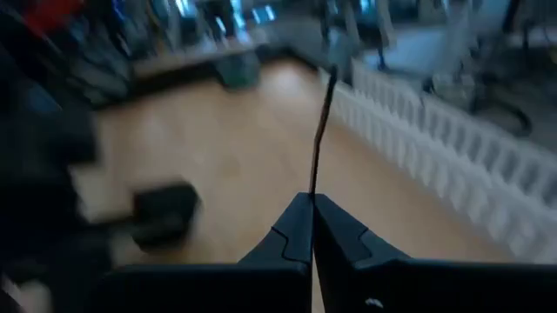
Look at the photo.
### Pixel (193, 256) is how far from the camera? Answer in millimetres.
216 millimetres

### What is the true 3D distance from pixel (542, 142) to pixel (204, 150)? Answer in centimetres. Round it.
177 centimetres

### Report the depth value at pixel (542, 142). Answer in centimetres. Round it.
139 centimetres

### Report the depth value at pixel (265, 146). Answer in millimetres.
320 millimetres

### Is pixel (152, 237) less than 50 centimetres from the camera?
yes

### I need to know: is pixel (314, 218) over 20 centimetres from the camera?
no

